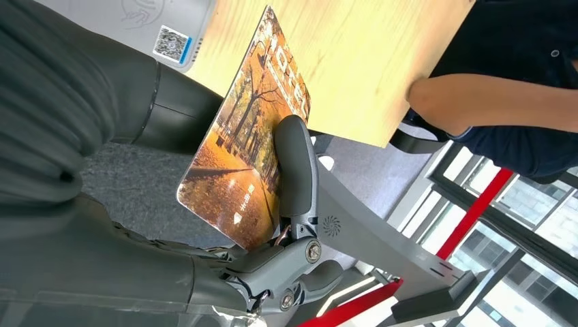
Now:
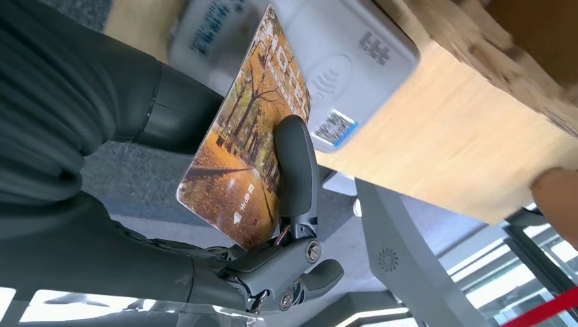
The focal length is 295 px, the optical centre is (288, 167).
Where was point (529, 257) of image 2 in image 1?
[456, 197]
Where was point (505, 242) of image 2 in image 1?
[433, 189]
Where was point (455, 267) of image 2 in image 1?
[402, 223]
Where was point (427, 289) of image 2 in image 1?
[371, 238]
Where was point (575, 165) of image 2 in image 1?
[424, 80]
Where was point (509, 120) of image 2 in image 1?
[345, 38]
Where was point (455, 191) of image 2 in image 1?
[333, 115]
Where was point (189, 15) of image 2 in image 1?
out of view
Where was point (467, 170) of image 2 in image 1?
[333, 92]
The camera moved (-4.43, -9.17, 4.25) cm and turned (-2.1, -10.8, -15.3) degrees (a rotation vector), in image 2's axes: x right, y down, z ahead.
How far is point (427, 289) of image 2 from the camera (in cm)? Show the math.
Match in image 1: (371, 238)
Lens distortion: small
Without the rotation = (371, 238) rotated by (2.1, 10.8, 15.3) degrees = (411, 259)
Parallax in y = 259 − 289 = -30 px
Pixels from centre = 259 − 167 = 92 px
Depth = (focal length × move down − pixels from centre × move ahead) / parallax = (295 × (-9.17) − 92 × 4.25) / (-30) = (-2705.15 − 391) / (-30) = -3096.15 / (-30) = 103.2 cm
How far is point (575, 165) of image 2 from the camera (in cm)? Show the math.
Match in image 1: (424, 80)
Lens distortion: small
Without the rotation = (424, 80) rotated by (2.1, 10.8, 15.3) degrees = (523, 109)
Parallax in y = 109 − 165 = -56 px
Pixels from centre = 109 − 167 = -58 px
Depth = (focal length × move down − pixels from centre × move ahead) / parallax = (295 × (-9.17) − (-58) × 4.25) / (-56) = (-2705.15 − (-246.5)) / (-56) = -2458.65 / (-56) = 43.9 cm
